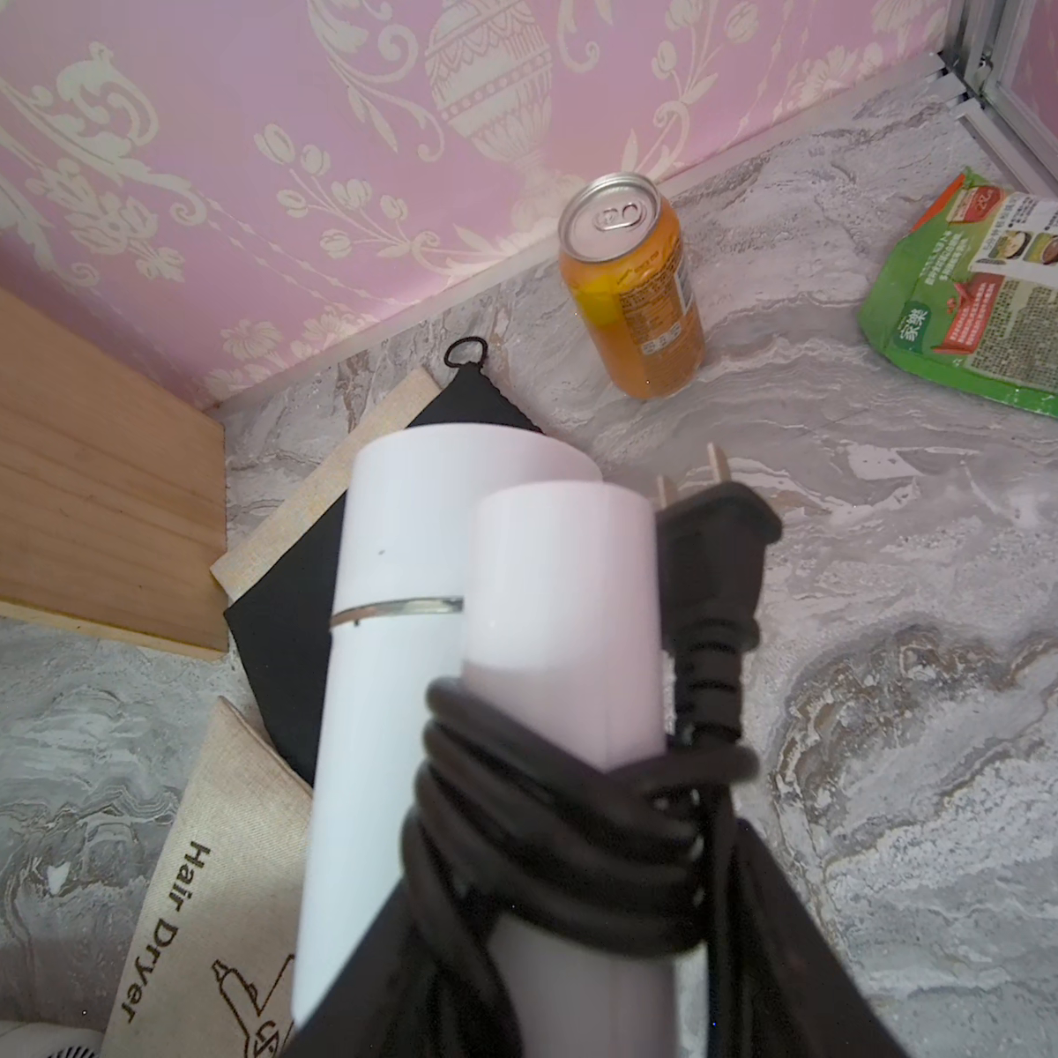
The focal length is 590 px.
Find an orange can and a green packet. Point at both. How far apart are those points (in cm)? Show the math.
Orange can: pixel (635, 294), depth ≈ 29.9 cm
Green packet: pixel (1044, 302), depth ≈ 30.5 cm
Offset in the image plane ≈ 21.1 cm
Depth offset = 30.5 - 29.9 = 0.6 cm
Distance = sqrt(offset in the image plane^2 + depth offset^2) = sqrt(21.1^2 + 0.6^2) = 21.1 cm
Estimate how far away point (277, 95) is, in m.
0.367
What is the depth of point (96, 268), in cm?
43.1
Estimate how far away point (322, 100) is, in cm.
37.5
